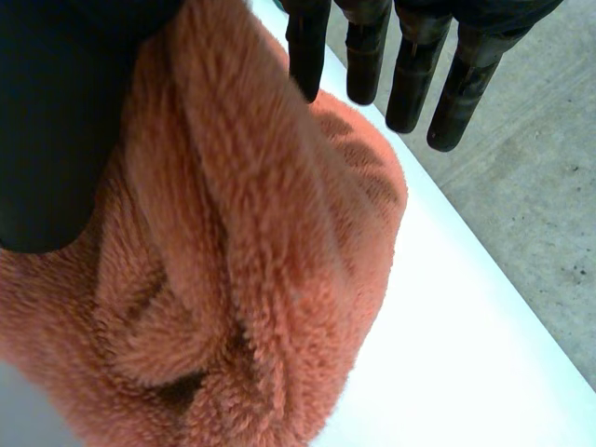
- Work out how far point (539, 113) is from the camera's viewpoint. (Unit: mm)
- 508 millimeters
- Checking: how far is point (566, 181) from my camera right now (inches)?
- 19.0 inches
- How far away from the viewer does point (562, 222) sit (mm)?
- 483 millimeters
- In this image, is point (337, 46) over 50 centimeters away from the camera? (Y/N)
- Y
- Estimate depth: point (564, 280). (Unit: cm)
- 47.6 centimeters
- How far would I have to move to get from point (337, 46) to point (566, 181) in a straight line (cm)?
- 49.1 centimeters
